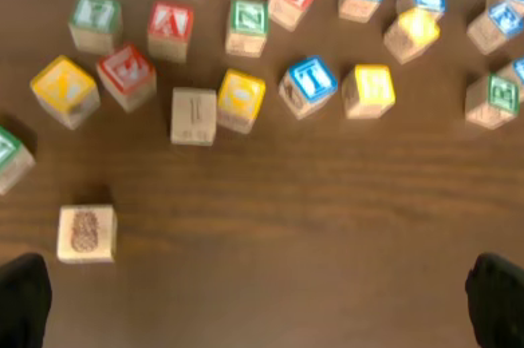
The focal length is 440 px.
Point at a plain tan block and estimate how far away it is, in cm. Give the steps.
Pixel: (86, 233)
Endpoints: (86, 205), (86, 263)
Span in the image = 263 - 205 = 58 px
Actual span: about 3.3 cm
Depth = focal length * actual span / span in the image = 440 * 3.3 / 58 = 25.0 cm
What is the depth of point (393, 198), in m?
0.341
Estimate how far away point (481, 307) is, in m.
0.087
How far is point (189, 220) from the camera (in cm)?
30.2
